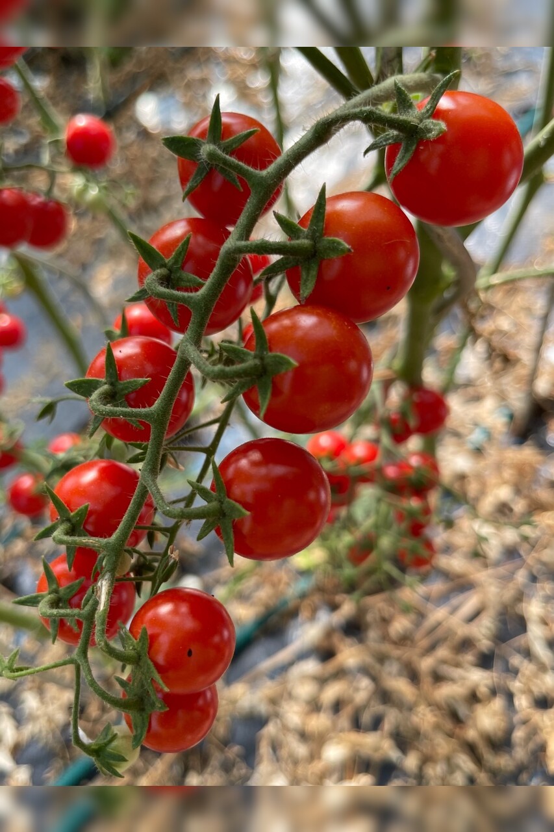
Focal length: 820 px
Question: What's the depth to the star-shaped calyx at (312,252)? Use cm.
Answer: 16.7 centimeters

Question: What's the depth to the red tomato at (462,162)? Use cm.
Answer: 17.3 centimeters

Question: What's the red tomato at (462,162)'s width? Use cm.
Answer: 2.7 centimeters

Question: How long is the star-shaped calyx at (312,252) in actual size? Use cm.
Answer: 2.4 centimeters

